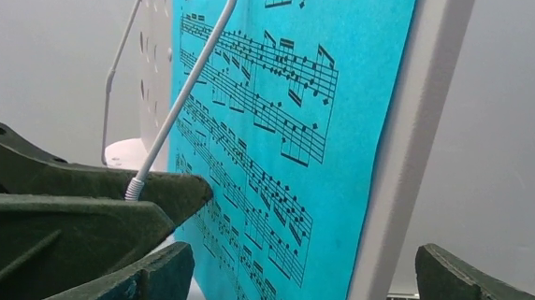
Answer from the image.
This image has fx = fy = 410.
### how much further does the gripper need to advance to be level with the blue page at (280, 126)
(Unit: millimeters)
The blue page at (280, 126) is 16 mm ahead.

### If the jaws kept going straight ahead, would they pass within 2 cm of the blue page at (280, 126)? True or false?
false

